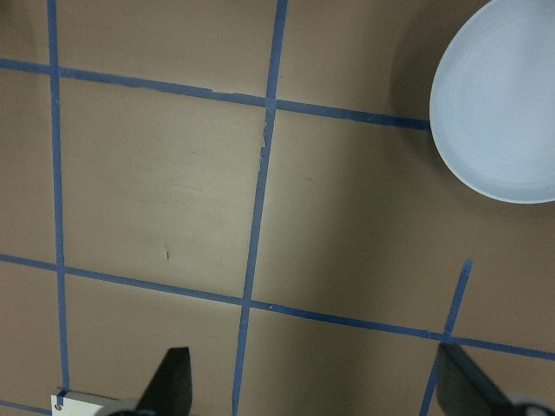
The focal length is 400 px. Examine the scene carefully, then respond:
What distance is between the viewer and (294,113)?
421 millimetres

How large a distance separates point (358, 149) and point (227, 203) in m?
0.157

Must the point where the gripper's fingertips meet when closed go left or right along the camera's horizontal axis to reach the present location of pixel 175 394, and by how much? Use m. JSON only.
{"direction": "left", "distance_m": 0.045}

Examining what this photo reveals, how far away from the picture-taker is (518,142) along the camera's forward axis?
1.323 ft

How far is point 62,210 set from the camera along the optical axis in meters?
0.487

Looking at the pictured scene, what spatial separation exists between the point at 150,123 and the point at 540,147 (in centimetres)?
40.7

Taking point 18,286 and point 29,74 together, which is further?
point 18,286

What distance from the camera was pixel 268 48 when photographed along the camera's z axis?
1.327ft

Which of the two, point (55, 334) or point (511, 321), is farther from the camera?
point (55, 334)

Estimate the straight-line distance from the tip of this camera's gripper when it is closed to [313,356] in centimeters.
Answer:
37.3

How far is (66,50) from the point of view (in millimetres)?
428

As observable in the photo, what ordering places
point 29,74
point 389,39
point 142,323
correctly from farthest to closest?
point 142,323 > point 29,74 > point 389,39

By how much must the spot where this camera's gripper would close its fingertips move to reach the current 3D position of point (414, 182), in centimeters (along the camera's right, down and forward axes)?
(13.1, -8.6, 26.8)

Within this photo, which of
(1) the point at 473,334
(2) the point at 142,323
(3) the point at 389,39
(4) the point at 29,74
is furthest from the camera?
(2) the point at 142,323

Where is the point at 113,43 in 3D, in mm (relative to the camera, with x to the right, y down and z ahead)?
(-174, -174, 420)

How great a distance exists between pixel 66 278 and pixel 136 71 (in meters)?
0.280

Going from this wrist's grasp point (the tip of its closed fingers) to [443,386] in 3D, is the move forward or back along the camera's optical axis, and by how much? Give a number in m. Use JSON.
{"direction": "back", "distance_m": 0.021}

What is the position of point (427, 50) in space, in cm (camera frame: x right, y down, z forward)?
(14.3, -15.4, 38.9)

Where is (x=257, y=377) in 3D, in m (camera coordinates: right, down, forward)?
(-0.030, 0.221, 0.528)

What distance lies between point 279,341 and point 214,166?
0.233 meters

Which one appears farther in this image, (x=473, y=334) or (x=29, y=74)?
(x=473, y=334)

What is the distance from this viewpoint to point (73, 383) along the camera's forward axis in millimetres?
569

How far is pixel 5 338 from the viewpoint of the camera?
558 mm

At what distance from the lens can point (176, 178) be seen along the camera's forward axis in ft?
1.502

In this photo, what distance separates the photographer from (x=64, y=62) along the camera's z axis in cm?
43.2

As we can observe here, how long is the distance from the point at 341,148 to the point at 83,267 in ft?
1.153

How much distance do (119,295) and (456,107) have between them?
0.450 meters
